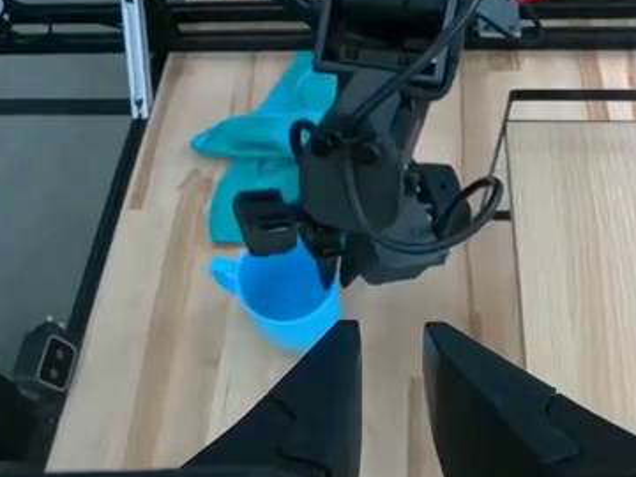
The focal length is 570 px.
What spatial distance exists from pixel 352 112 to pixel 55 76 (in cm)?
207.4

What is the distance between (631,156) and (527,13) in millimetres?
351

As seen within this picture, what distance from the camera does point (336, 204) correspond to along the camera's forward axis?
329 millimetres

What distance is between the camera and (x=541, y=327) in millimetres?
379

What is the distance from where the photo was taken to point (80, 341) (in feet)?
1.906

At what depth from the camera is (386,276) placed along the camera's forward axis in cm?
39.9

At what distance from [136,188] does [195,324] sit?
0.189 metres

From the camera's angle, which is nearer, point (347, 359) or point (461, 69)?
point (347, 359)

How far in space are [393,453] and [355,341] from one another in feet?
1.435

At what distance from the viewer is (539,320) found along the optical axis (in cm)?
38.2

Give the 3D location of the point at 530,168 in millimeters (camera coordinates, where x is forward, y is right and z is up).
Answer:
(443, 167, 55)

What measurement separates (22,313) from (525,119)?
5.091 feet

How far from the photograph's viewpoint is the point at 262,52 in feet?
2.479

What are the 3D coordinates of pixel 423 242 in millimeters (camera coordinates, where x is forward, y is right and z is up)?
(381, 70, -3)

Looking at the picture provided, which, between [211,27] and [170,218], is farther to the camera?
[211,27]

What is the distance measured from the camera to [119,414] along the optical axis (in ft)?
1.777

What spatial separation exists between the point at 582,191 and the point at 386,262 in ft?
0.553

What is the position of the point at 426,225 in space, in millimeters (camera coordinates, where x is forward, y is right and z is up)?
(389, 74, 9)

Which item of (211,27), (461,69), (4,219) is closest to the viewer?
(461,69)

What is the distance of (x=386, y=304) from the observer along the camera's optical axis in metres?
0.562

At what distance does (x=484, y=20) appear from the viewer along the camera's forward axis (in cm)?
67.5

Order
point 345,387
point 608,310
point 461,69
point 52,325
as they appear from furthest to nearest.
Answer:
point 461,69 → point 52,325 → point 608,310 → point 345,387
